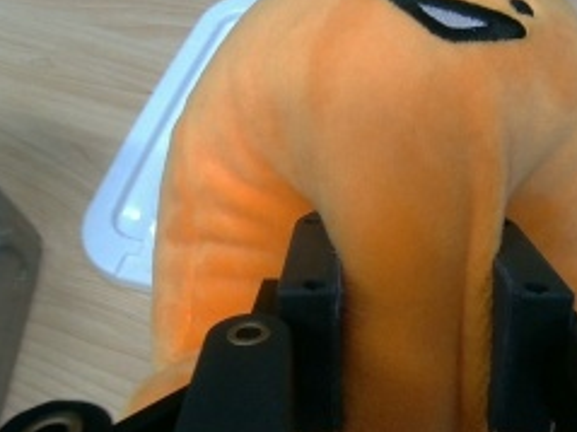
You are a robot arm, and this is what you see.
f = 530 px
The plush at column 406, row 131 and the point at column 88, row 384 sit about 25.0 centimeters from each other.
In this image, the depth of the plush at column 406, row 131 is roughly 8.1 centimeters.
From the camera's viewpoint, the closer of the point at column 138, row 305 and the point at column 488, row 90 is the point at column 488, row 90.
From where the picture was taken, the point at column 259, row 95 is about 9.6 centimeters away.
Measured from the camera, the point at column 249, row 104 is 9.7 centimeters away.
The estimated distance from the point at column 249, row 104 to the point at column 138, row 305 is 22.3 centimeters.
